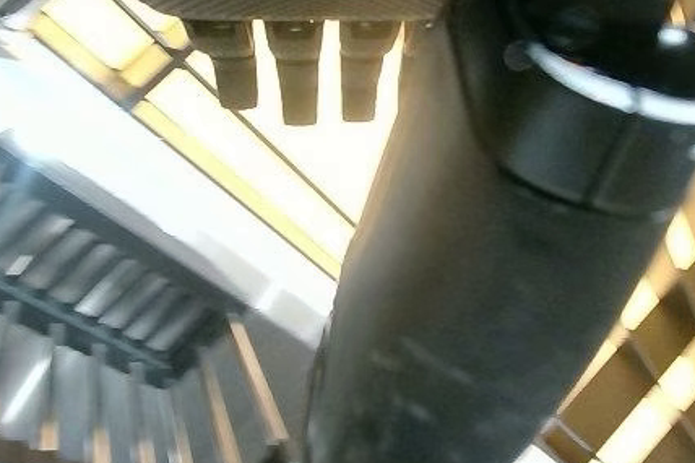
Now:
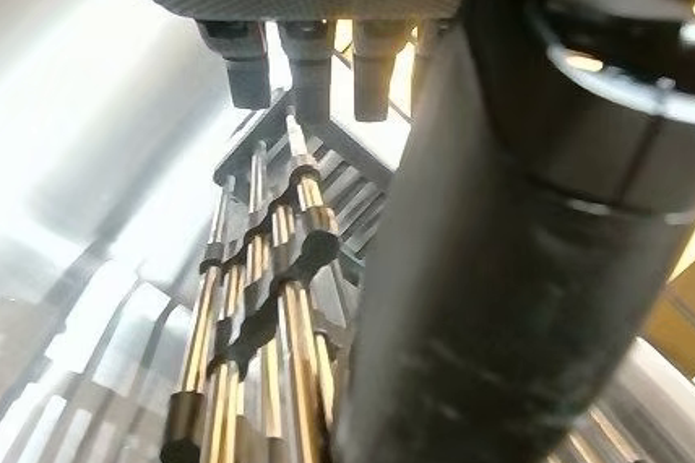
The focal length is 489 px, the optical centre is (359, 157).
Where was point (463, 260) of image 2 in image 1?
on the gripper
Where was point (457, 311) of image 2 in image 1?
on the gripper
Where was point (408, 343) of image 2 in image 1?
on the gripper
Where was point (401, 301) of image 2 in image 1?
on the gripper
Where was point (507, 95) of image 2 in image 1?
on the gripper
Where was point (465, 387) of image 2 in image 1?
on the gripper
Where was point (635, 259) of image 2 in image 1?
on the gripper
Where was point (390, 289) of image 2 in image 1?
on the gripper
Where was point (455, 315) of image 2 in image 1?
on the gripper
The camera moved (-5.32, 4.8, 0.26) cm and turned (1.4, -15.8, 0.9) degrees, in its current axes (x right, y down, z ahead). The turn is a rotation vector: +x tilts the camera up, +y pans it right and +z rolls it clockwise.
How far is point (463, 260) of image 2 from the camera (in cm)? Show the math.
In image 1: it moves with the camera, so can't triangulate
Depth by eye ≈ 5.9 cm
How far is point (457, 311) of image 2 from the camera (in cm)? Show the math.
In image 1: it moves with the camera, so can't triangulate
Depth by eye ≈ 6.1 cm
